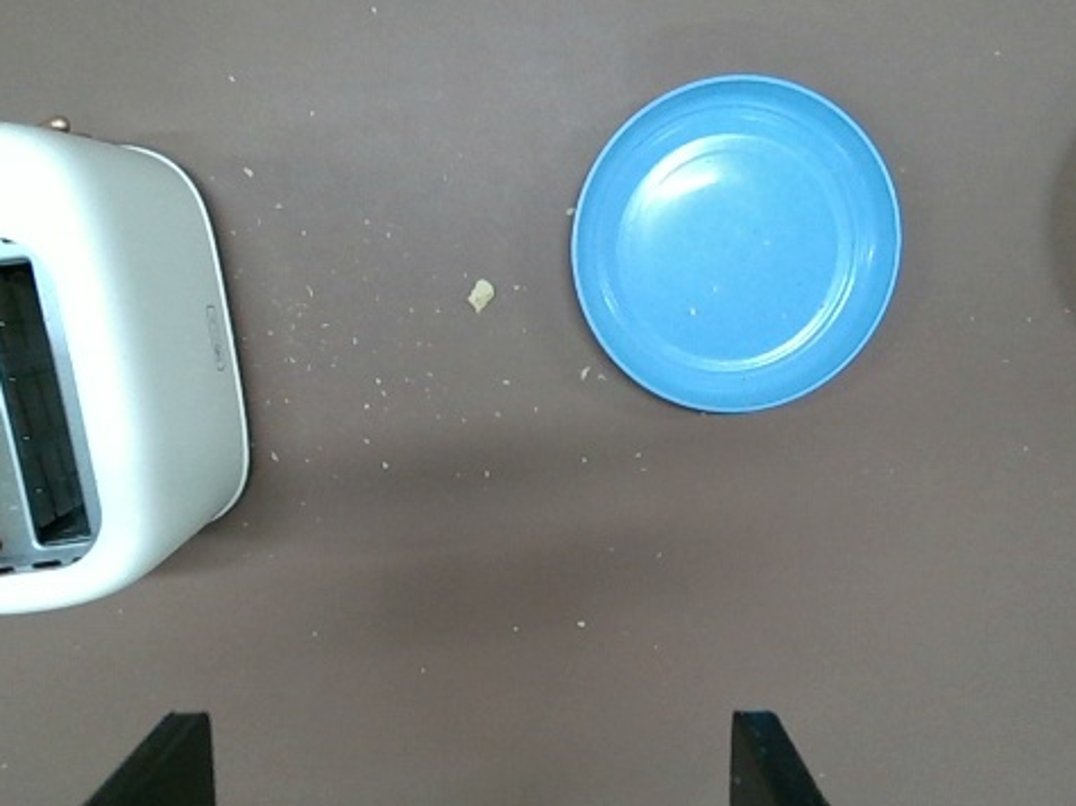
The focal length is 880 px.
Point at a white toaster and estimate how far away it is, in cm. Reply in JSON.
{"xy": [139, 347], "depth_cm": 40.3}
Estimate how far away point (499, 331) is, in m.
0.550
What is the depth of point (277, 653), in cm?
58.1
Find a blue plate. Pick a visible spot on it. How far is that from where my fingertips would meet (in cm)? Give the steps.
Where the fingertips would meet: pixel (476, 730), depth ≈ 16.4 cm
Blue plate: pixel (737, 245), depth ≈ 53.8 cm
Ahead = object depth - fingertip depth = 53.8 - 16.4 = 37.4 cm
Right of the fingertips ≈ 13.7 cm
Down from the fingertips ≈ -15.6 cm
Distance = √(ahead² + right² + down²) = √(37.4² + 13.7² + (-15.6)²) = 42.8 cm
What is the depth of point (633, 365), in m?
0.538
